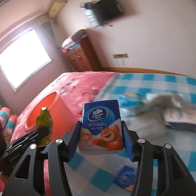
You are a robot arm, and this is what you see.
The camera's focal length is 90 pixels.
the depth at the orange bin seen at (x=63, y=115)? 32.4 cm
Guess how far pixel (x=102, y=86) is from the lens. 70.7 cm
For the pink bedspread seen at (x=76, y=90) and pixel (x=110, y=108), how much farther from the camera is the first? 72.7 cm
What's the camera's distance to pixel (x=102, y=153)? 9.2 cm
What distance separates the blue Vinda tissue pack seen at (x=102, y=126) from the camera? 10.6 cm
